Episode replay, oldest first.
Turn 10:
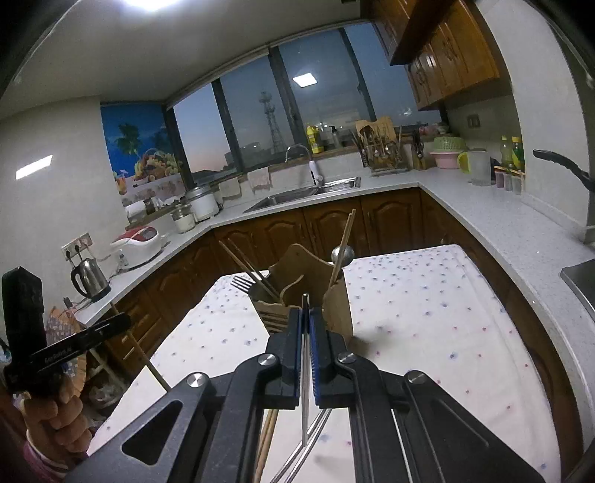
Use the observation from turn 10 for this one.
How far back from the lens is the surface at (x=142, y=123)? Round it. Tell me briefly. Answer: Its depth is about 1.6 m.
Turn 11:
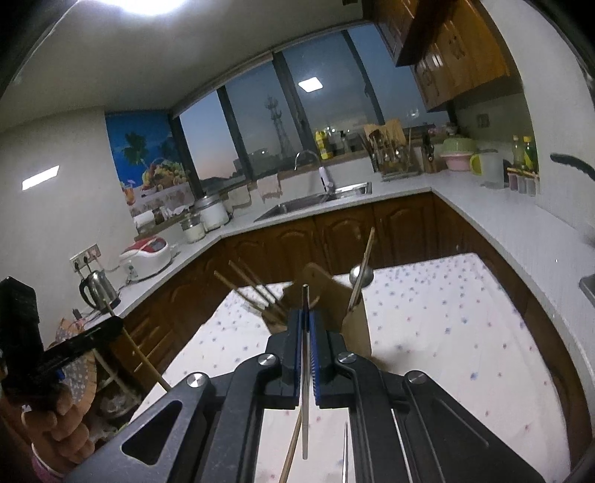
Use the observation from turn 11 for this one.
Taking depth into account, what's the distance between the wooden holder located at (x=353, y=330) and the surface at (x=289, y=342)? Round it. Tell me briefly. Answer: They're about 0.2 m apart.
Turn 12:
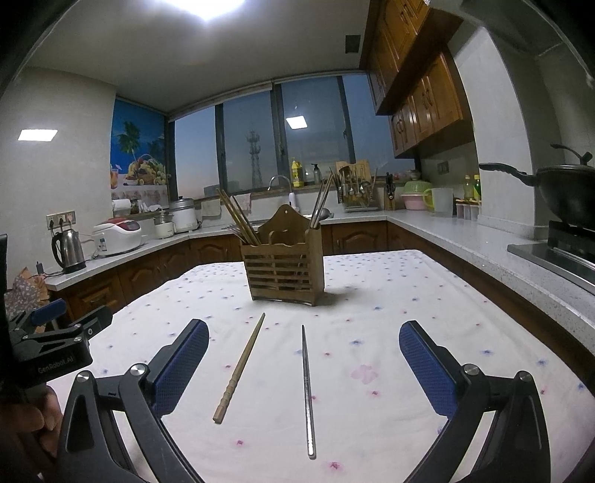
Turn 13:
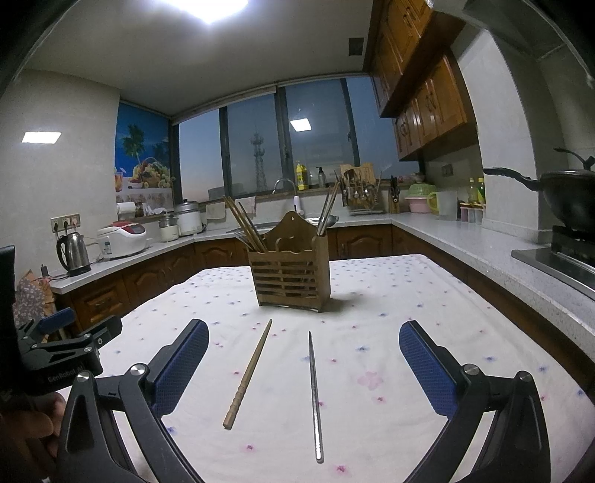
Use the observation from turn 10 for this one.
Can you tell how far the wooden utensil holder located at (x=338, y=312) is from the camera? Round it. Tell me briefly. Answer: Approximately 0.3 m.
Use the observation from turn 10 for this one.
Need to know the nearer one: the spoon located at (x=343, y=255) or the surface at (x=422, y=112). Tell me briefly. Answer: That's the spoon located at (x=343, y=255).
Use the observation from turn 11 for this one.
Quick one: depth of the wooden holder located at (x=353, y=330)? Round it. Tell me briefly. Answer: Approximately 0.3 m.
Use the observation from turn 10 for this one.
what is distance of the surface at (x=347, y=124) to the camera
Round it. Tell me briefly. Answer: Somewhere near 1.7 m.
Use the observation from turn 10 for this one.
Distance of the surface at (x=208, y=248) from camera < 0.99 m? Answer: No
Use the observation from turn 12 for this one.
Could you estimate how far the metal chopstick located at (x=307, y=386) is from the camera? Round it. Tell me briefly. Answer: Roughly 0.2 m from the viewpoint.
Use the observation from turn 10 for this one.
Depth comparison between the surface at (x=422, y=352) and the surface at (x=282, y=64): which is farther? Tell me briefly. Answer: The surface at (x=282, y=64), I'd say.
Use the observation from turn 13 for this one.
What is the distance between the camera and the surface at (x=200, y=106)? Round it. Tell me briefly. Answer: That's 2.0 m.
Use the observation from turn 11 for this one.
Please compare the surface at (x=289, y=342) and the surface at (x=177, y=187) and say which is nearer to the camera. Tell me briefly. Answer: The nearer one is the surface at (x=289, y=342).
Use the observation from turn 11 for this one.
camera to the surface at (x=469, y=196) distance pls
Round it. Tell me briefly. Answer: 0.7 m or so.
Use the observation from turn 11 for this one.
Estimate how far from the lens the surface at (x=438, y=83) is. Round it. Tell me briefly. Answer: Close to 0.9 m.
